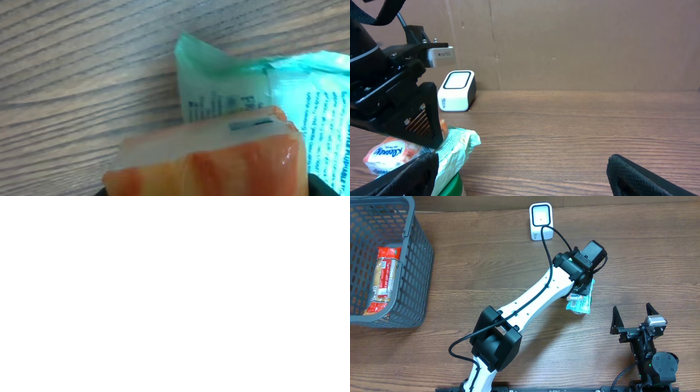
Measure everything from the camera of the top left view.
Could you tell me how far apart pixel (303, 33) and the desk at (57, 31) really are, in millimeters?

164 mm

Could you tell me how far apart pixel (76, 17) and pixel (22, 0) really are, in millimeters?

34 mm

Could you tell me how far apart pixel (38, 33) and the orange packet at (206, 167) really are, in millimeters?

169 mm

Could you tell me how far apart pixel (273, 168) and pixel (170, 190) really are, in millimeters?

27 mm

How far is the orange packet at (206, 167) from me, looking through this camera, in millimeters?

76 mm

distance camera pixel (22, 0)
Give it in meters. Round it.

0.20 m

